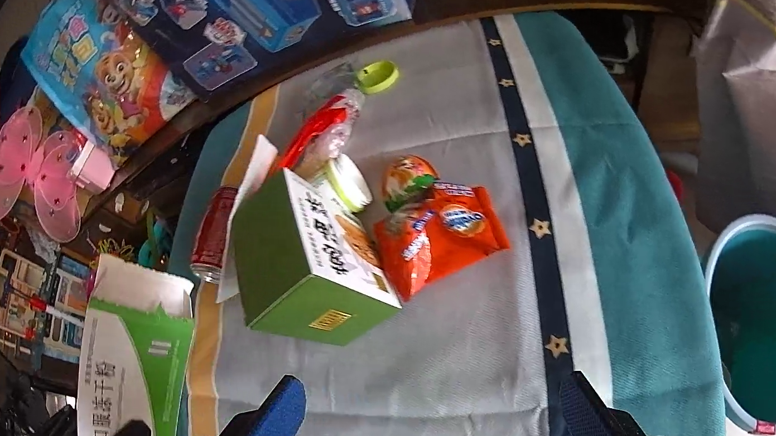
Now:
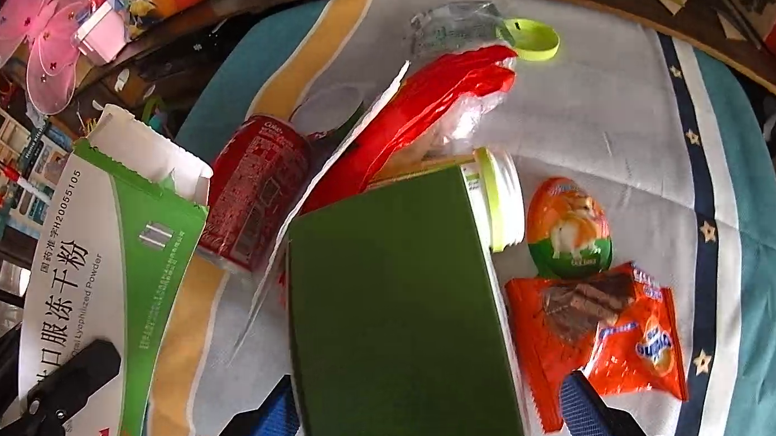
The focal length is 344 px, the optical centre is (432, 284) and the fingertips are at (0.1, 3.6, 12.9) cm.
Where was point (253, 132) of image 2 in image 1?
[220, 197]
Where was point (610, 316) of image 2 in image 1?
[415, 213]
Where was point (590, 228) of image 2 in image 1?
[407, 174]
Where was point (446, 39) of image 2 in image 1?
[319, 103]
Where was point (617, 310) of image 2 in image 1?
[418, 208]
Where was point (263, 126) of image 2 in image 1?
[224, 192]
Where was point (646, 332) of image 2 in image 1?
[444, 212]
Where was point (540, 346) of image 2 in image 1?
[389, 252]
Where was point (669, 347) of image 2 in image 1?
[480, 219]
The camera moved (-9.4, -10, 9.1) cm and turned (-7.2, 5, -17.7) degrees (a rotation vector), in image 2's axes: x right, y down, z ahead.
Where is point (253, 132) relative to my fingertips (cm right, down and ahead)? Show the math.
In image 1: (220, 197)
Lens distortion: too large to triangulate
Depth by eye ≈ 17.0 cm
Right of the camera ≈ -10.7 cm
Down from the camera ≈ -9.0 cm
Offset = (right, down, depth) - fingertips = (-10.7, -9.0, 17.0) - (0.1, 3.6, 12.9) = (-10.8, -12.6, 4.1) cm
Would closing now pinch that exact spot? no
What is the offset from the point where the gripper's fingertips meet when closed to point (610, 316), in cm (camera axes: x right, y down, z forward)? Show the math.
In image 1: (415, 213)
Lens distortion: too large to triangulate
Depth by eye ≈ 14.3 cm
Right of the camera ≈ 8.2 cm
Down from the camera ≈ 1.5 cm
Offset = (right, down, depth) - fingertips = (8.2, 1.5, 14.3) - (0.1, 3.6, 12.9) = (8.1, -2.1, 1.4) cm
Would closing now pinch that exact spot? no
